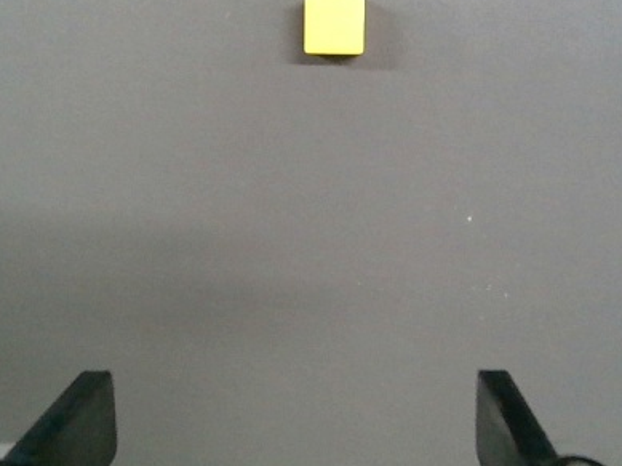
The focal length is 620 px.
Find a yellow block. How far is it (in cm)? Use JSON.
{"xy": [336, 15], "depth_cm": 51.9}
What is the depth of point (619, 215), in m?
0.591
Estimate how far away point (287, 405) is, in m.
0.643
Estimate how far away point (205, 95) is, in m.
0.586
